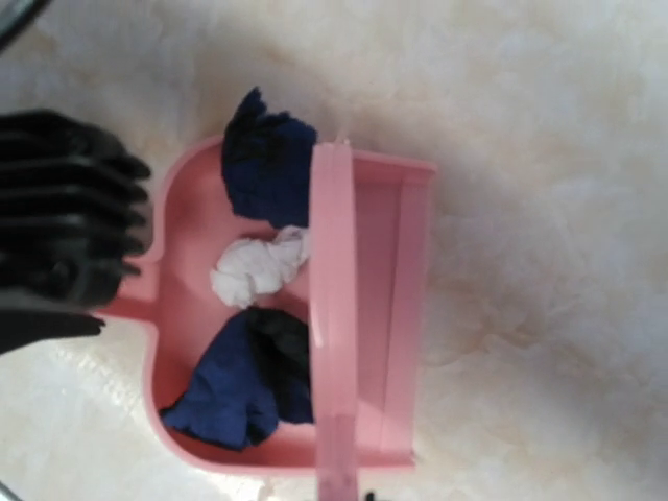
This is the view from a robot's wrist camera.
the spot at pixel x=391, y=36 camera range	25.6 cm
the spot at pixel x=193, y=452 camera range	19.9 cm
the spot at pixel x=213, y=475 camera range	23.8 cm
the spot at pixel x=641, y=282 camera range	25.7 cm
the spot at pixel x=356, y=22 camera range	25.5 cm
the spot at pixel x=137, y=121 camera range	24.6 cm
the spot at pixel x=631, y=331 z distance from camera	25.5 cm
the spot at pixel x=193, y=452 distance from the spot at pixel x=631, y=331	22.3 cm
